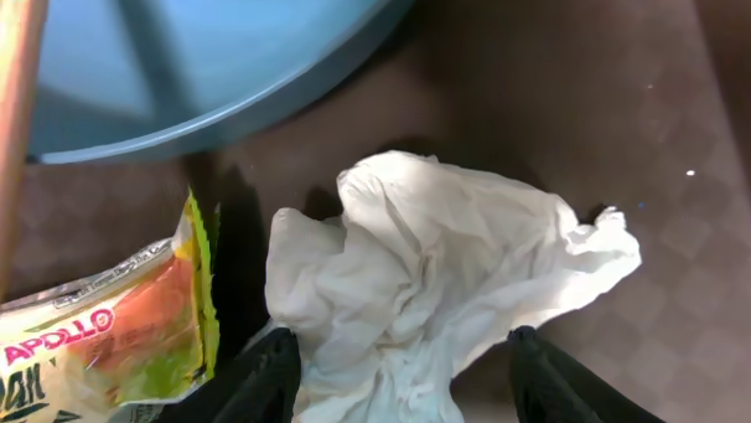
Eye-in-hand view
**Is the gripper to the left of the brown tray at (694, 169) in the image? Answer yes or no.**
yes

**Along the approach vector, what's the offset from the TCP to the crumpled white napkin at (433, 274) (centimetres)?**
Still 1.4 centimetres.

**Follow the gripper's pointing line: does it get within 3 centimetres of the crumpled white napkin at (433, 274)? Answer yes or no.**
yes

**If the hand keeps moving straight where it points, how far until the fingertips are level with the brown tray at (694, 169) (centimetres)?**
It's 4.2 centimetres.

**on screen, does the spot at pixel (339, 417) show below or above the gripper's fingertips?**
The spot at pixel (339, 417) appears below the gripper's fingertips in the image.

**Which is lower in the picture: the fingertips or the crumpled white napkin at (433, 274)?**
The fingertips are lower in the picture.

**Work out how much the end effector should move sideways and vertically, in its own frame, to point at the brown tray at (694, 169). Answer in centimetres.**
It's 8.9 centimetres to the right and 3.0 centimetres up in the gripper's frame.

